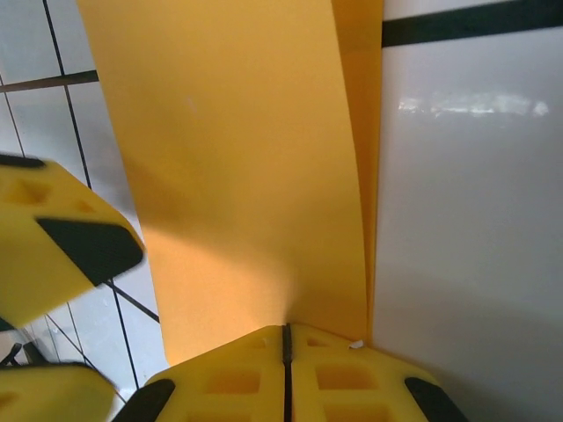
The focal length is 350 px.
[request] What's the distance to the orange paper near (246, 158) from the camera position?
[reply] 3.2 in
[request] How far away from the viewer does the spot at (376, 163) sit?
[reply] 2.5 in
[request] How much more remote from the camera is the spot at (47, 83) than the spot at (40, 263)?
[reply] 2.6 in
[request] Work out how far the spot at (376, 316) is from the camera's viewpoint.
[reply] 2.9 in
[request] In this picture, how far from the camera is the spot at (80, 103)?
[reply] 5.5 in
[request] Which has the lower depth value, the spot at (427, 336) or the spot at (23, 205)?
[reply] the spot at (427, 336)
